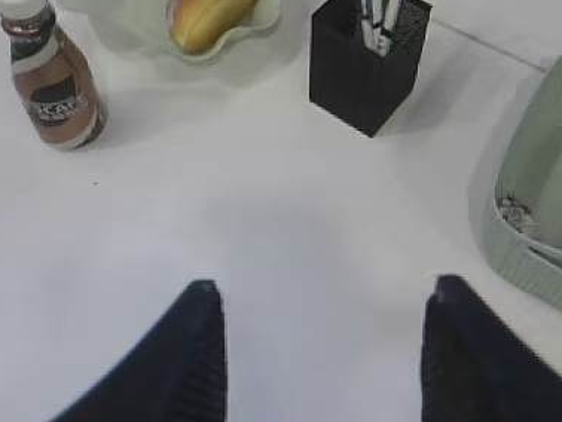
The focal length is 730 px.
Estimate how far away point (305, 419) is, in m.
0.514
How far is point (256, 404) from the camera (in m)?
0.519
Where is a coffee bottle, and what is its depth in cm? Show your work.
Position in the image: (52, 78)
Edges: (12, 74), (78, 48)
Apparent size = √((78 − 12)² + (74 − 48)²) = 71 px
Real size ≈ 5.2 cm
Distance = focal length × real size ÷ apparent size = 730 × 5.2 ÷ 71 = 53.5 cm
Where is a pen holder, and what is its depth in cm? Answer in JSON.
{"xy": [360, 85], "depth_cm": 60.5}
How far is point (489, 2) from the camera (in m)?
0.751
